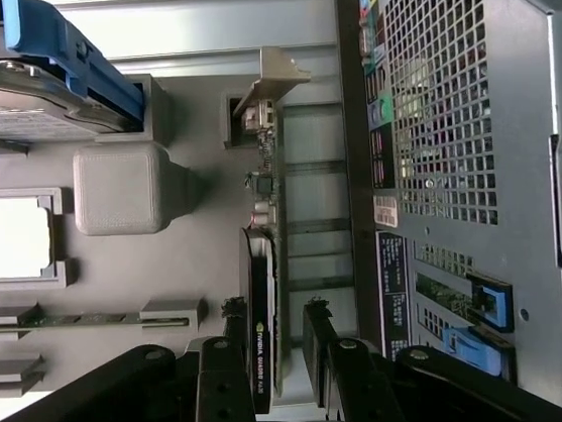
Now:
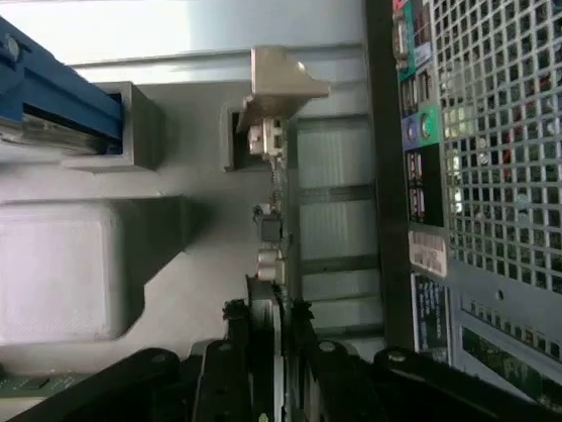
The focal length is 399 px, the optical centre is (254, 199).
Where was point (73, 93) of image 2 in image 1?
[113, 81]
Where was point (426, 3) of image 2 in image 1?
[381, 13]
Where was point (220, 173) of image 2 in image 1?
[219, 150]
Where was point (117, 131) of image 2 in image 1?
[140, 114]
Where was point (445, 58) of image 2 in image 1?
[393, 55]
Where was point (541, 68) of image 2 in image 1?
[443, 62]
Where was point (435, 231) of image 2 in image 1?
[389, 193]
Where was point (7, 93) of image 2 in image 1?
[81, 78]
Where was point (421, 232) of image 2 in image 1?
[381, 196]
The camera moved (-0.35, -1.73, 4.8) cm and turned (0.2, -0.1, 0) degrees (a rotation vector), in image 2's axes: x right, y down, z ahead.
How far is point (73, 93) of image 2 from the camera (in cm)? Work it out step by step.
Same point in image 1: (113, 81)
Lens distortion: small
Corrected for the turn = (113, 81) rotated by (-0.2, 0.1, 0) degrees = (114, 83)
Parallax in x = 114 − 73 = 41 px
Pixels from centre = 114 − 254 = -140 px
Depth = (focal length × move right − pixels from centre × move ahead) / parallax = (399 × (-0.35) − (-140) × 4.8) / 41 = (-139.65 − (-672)) / 41 = 532.35 / 41 = 13.0 cm
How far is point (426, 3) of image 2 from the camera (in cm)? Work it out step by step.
Same point in image 1: (381, 13)
Lens distortion: small
Corrected for the turn = (381, 13) rotated by (-0.2, 0.1, 0) degrees = (382, 15)
Parallax in x = 382 − 426 = -44 px
Pixels from centre = 382 − 254 = 128 px
Depth = (focal length × move right − pixels from centre × move ahead) / parallax = (399 × (-0.35) − 128 × 4.8) / (-44) = (-139.65 − 614.4) / (-44) = -754.05 / (-44) = 17.1 cm
